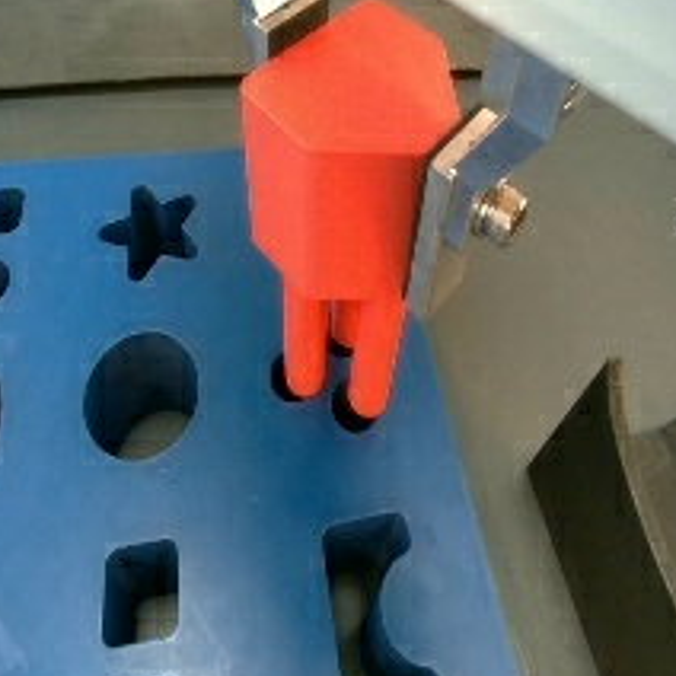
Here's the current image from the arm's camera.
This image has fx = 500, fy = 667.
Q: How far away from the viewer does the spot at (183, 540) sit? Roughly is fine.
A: 0.17 m.
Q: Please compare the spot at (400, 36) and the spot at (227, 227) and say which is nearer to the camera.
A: The spot at (400, 36).
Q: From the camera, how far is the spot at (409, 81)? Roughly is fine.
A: 0.12 m.
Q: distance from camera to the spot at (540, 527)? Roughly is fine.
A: 0.24 m.
